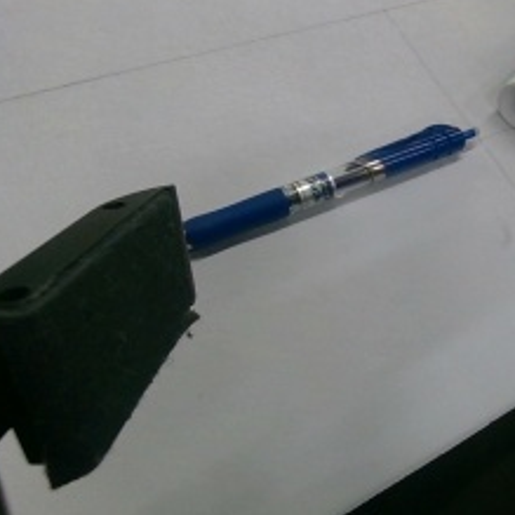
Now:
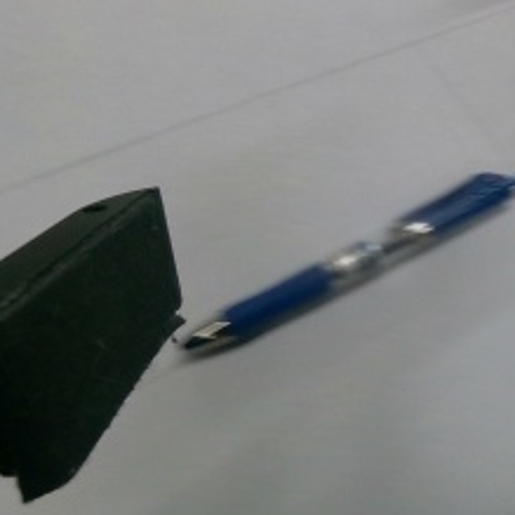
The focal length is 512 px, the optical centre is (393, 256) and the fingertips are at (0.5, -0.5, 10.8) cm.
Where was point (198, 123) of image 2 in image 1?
[176, 62]
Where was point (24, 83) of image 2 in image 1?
[10, 14]
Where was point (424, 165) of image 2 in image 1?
[384, 115]
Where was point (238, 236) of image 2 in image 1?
[206, 162]
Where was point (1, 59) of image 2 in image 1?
out of view
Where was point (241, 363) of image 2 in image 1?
[201, 270]
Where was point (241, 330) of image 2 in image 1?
[202, 244]
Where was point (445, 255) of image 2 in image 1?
[398, 193]
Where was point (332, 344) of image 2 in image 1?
[287, 262]
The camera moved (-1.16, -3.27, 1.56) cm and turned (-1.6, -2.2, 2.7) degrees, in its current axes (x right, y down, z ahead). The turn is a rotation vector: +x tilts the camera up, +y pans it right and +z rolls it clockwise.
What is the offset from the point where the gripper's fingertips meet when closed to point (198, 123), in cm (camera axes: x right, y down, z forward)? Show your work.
Match in image 1: (176, 62)
Lens distortion: small
Without the rotation = (176, 62) rotated by (1.6, 2.2, -2.7) degrees = (188, 59)
Parallax in y = 59 - 123 = -64 px
Pixels from centre = 59 - 256 = -197 px
Depth = (focal length * move down - pixels from centre * move ahead) / parallax = (512 * (-3.27) - (-197) * 1.56) / (-64) = (-1674.24 - (-307.32)) / (-64) = -1366.92 / (-64) = 21.4 cm
Right of the camera = (x - centre x) * depth / focal length = (198 - 393) * 21.4 / 512 = -8.2 cm
Down from the camera = (y - centre y) * depth / focal length = (123 - 256) * 21.4 / 512 = -5.6 cm
From the fingertips = (right, down, depth) - fingertips = (-8.2, -5.6, 21.4) - (0.5, -0.5, 10.8) = (-8.7, -5.1, 10.6) cm
Is that point where the fingertips would close? no
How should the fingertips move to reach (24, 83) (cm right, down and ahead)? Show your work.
Match in image 1: (10, 14)
Lens distortion: small
Without the rotation = (10, 14) rotated by (1.6, 2.2, -2.7) degrees = (24, 21)
Parallax in y = 21 - 83 = -62 px
Pixels from centre = 21 - 256 = -235 px
Depth = (focal length * move down - pixels from centre * move ahead) / parallax = (512 * (-3.27) - (-235) * 1.56) / (-62) = (-1674.24 - (-366.6)) / (-62) = -1307.64 / (-62) = 21.1 cm
Right of the camera ≈ -15.4 cm
Down from the camera ≈ -7.2 cm
From the fingertips = (right, down, depth) - fingertips = (-15.4, -7.2, 21.1) - (0.5, -0.5, 10.8) = (-15.9, -6.7, 10.3) cm
Is that point where the fingertips would close? no
